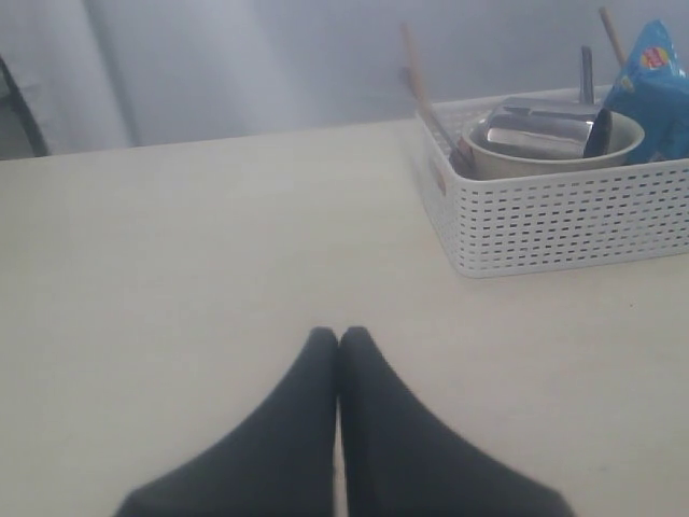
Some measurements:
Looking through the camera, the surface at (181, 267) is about 45.4 centimeters away.
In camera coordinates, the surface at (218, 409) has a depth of 32.9 centimeters.
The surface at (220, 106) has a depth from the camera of 73.6 centimeters.
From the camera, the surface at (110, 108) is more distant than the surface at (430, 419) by 64.6 centimeters.
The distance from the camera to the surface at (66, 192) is 58.0 centimeters.
